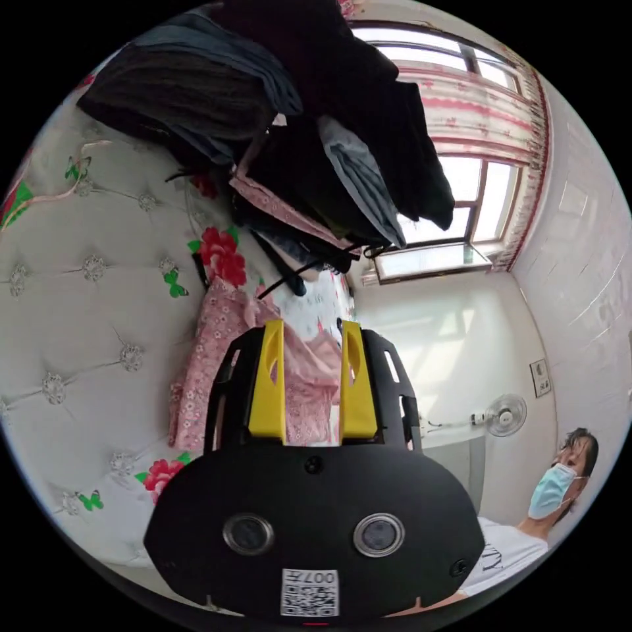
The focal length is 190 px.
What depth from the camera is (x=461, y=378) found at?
190.1cm

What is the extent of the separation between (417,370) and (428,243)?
71.48 inches

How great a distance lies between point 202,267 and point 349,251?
39.0 centimetres

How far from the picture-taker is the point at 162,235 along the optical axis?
23.1cm

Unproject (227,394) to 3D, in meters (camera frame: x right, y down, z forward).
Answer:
(-0.040, 0.032, 0.071)

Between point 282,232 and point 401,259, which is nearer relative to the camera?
point 282,232

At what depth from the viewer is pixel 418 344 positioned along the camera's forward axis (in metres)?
2.29

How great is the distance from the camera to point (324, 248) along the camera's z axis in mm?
492

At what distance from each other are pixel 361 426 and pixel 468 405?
2.68 m

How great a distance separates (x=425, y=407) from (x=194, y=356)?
2486 millimetres

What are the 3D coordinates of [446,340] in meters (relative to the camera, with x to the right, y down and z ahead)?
(1.716, 0.255, 2.160)

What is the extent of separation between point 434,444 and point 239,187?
274.4 centimetres

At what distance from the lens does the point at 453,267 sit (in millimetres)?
2209

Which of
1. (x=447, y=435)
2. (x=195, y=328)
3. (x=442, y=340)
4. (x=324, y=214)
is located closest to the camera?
(x=195, y=328)

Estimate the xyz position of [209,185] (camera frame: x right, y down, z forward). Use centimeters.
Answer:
(-27.4, -33.9, 34.0)

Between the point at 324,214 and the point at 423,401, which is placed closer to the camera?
the point at 324,214

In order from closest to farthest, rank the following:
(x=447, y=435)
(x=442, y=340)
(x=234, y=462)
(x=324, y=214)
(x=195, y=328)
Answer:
(x=234, y=462) → (x=195, y=328) → (x=324, y=214) → (x=447, y=435) → (x=442, y=340)

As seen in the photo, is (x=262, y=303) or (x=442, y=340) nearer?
(x=262, y=303)

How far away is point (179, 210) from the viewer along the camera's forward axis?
0.861 feet

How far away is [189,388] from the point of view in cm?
23.3

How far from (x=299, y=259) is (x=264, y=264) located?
0.368ft

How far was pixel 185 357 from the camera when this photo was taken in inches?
10.10

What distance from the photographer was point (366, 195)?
31.9 centimetres
